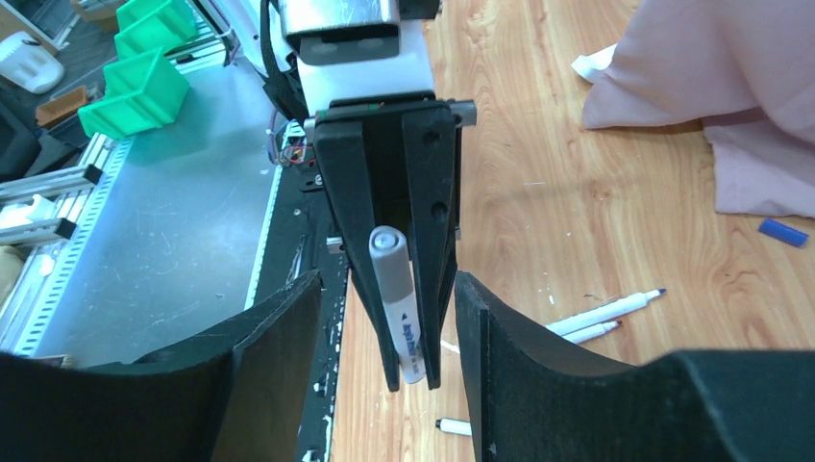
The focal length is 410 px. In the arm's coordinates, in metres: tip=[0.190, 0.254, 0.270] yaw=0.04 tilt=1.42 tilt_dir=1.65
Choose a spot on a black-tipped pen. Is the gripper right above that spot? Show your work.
Black-tipped pen: at (452, 425)
Where the gripper would land: (387, 282)
Error right in the image ≈ -0.021 m, after correcting for the viewing angle (in raw pixels, the point is right of the landing spot)
Error up in the image ≈ -0.022 m
Image right, in the arm's axes = (cos(yaw), sin(yaw)) = (cos(0.04), sin(0.04)) = (0.999, 0.040)
Image up, in the arm's axes = (-sin(yaw), cos(yaw)) = (-0.040, 0.999)
Move = error right * image right + error up * image up = -0.021 * (0.999, 0.040) + (-0.022) * (-0.040, 0.999) = (-0.020, -0.023) m
Goal = tip + move = (0.190, 0.254) + (-0.020, -0.023) = (0.170, 0.231) m
Distance to move = sqrt((-0.020)^2 + (-0.023)^2) = 0.030 m
Lined up (within 0.02 m)? 0.030 >= 0.02, so no
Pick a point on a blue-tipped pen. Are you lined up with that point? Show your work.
Blue-tipped pen: at (605, 311)
Where the gripper would land: (387, 282)
Error right in the image ≈ 0.119 m
Error up in the image ≈ 0.062 m, after correcting for the viewing angle (in raw pixels, the point is below the landing spot)
Image right, in the arm's axes = (cos(yaw), sin(yaw)) = (cos(0.04), sin(0.04)) = (0.999, 0.040)
Image up, in the arm's axes = (-sin(yaw), cos(yaw)) = (-0.040, 0.999)
Move = error right * image right + error up * image up = 0.119 * (0.999, 0.040) + 0.062 * (-0.040, 0.999) = (0.116, 0.067) m
Goal = tip + move = (0.190, 0.254) + (0.116, 0.067) = (0.306, 0.321) m
Distance to move = sqrt(0.116^2 + 0.067^2) = 0.134 m
Lined up (within 0.02 m)? 0.134 >= 0.02, so no
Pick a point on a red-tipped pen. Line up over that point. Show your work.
Red-tipped pen: at (588, 333)
Where the gripper would land: (387, 282)
Error right in the image ≈ 0.102 m
Error up in the image ≈ 0.046 m, after correcting for the viewing angle (in raw pixels, the point is below the landing spot)
Image right, in the arm's axes = (cos(yaw), sin(yaw)) = (cos(0.04), sin(0.04)) = (0.999, 0.040)
Image up, in the arm's axes = (-sin(yaw), cos(yaw)) = (-0.040, 0.999)
Move = error right * image right + error up * image up = 0.102 * (0.999, 0.040) + 0.046 * (-0.040, 0.999) = (0.100, 0.050) m
Goal = tip + move = (0.190, 0.254) + (0.100, 0.050) = (0.290, 0.304) m
Distance to move = sqrt(0.100^2 + 0.050^2) = 0.112 m
Lined up before the move (within 0.02 m)? 0.112 >= 0.02, so no
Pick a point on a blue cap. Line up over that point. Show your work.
Blue cap: at (785, 232)
Where the gripper would land: (387, 282)
Error right in the image ≈ 0.269 m
Error up in the image ≈ 0.114 m
Image right, in the arm's axes = (cos(yaw), sin(yaw)) = (cos(0.04), sin(0.04)) = (0.999, 0.040)
Image up, in the arm's axes = (-sin(yaw), cos(yaw)) = (-0.040, 0.999)
Move = error right * image right + error up * image up = 0.269 * (0.999, 0.040) + 0.114 * (-0.040, 0.999) = (0.264, 0.125) m
Goal = tip + move = (0.190, 0.254) + (0.264, 0.125) = (0.454, 0.379) m
Distance to move = sqrt(0.264^2 + 0.125^2) = 0.292 m
Lined up before the move (within 0.02 m)? 0.292 >= 0.02, so no
